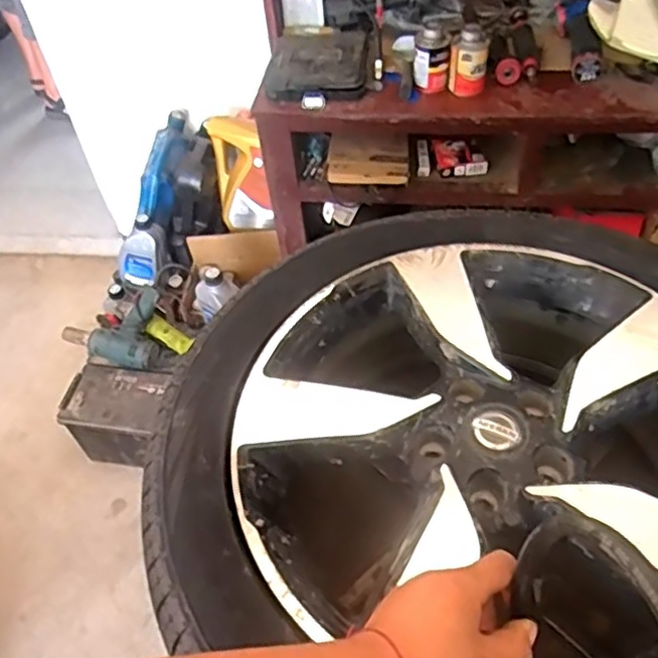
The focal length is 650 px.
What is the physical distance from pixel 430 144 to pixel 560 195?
29.3 centimetres

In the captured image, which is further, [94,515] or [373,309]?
[94,515]

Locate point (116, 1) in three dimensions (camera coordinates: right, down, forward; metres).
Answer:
(-0.558, -0.859, 1.705)

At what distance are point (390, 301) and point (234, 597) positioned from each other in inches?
14.49

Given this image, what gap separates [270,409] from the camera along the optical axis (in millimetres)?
630

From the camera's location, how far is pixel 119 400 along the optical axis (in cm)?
156.2

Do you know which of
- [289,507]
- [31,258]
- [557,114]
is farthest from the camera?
[31,258]

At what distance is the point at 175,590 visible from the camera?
0.524m

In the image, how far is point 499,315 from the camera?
77.3 cm

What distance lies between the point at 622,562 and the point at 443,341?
359 millimetres

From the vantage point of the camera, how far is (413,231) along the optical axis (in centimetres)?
79.0

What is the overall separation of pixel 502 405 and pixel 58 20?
1.677 m

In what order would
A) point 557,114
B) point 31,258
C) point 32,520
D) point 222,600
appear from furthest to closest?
point 31,258 > point 32,520 > point 557,114 > point 222,600

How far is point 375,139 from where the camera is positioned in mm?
1353

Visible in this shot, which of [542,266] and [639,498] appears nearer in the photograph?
[639,498]

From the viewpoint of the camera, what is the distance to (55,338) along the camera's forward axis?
1.893m

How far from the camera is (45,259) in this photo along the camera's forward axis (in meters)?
2.184

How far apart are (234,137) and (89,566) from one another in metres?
1.085

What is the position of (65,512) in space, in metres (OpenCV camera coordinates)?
(-0.611, 0.426, 1.508)

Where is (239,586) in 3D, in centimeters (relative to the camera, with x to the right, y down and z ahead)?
(-7.1, 20.6, 52.0)

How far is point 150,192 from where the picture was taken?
1.652m

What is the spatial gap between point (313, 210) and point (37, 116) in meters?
1.742

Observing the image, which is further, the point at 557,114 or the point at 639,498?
the point at 557,114
